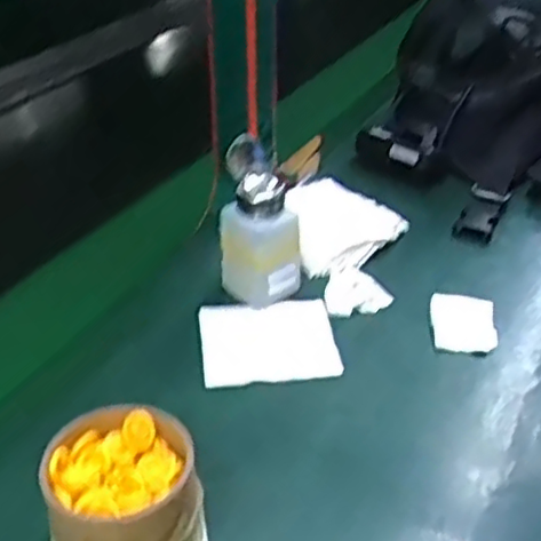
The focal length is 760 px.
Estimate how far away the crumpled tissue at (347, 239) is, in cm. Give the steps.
Endpoints: (335, 180), (335, 317)
True size ≈ 12.7 cm
Size in pixels = 317 − 180 = 137 px
Depth = focal length × true size / size in pixels = 760 × 12.7 / 137 = 70.5 cm
